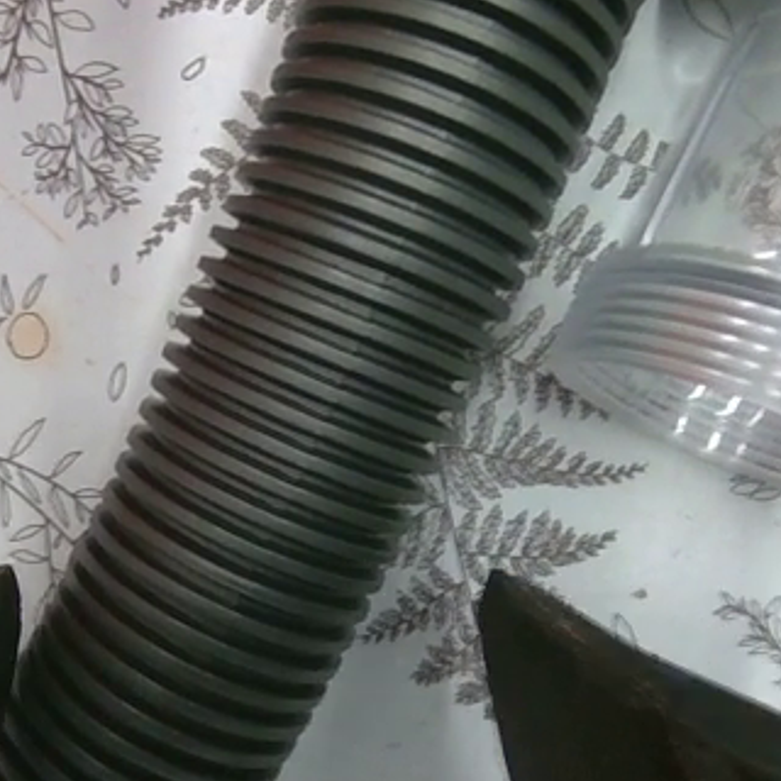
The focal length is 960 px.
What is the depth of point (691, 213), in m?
0.13
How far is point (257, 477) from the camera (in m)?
0.12
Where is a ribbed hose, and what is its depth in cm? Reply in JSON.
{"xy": [469, 6], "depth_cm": 11.6}
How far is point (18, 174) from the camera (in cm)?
17.7
